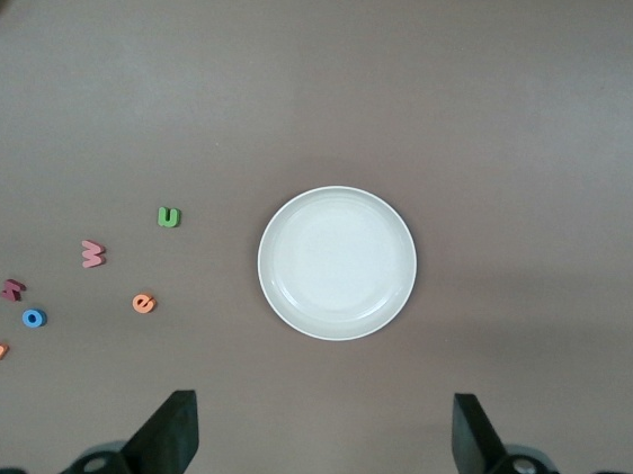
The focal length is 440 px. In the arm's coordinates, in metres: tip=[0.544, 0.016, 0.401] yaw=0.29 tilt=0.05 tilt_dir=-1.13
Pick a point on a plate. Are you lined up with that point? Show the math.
Plate: at (336, 257)
Going straight down, the gripper lands at: (343, 241)
Error right in the picture ~ -0.010 m
Error up in the picture ~ -0.021 m
Picture right, in the arm's axes = (cos(yaw), sin(yaw)) = (cos(0.29), sin(0.29)) = (0.958, 0.286)
Picture up, in the arm's axes = (-sin(yaw), cos(yaw)) = (-0.286, 0.958)
Move = error right * picture right + error up * picture up = -0.010 * (0.958, 0.286) + (-0.021) * (-0.286, 0.958) = (-0.004, -0.023) m
New position = tip + move = (0.544, 0.016) + (-0.004, -0.023) = (0.540, -0.007) m
Length of the move = sqrt((-0.004)**2 + (-0.023)**2) = 0.023 m
Lined up (within 0.02 m)? 0.023 >= 0.02, so no
